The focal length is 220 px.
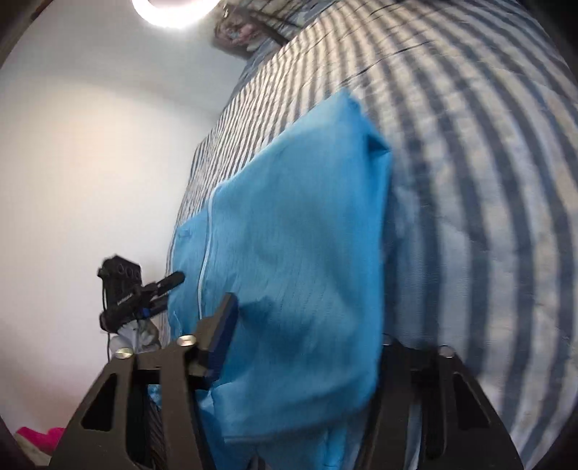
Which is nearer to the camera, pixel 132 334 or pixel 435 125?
pixel 435 125

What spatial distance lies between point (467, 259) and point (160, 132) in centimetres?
86.1

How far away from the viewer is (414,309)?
0.251ft

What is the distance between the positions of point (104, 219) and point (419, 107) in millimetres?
740

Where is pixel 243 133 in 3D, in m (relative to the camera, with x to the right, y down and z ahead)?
(-0.063, -0.170, 0.316)

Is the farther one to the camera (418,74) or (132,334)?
(132,334)

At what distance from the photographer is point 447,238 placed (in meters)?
0.071

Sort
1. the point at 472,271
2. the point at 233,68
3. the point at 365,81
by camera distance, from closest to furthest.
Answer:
the point at 472,271
the point at 365,81
the point at 233,68

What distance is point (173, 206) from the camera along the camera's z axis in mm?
655

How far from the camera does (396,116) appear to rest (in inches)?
4.10

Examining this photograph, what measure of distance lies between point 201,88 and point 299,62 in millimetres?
728

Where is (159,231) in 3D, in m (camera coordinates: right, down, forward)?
(-0.388, -0.033, 0.618)

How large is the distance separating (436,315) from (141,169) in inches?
30.93

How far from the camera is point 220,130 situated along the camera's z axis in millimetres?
476

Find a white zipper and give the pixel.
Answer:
[205,260]

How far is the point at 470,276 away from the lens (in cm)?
6.0

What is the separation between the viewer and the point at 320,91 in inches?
6.98

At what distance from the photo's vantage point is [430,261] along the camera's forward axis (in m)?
0.076
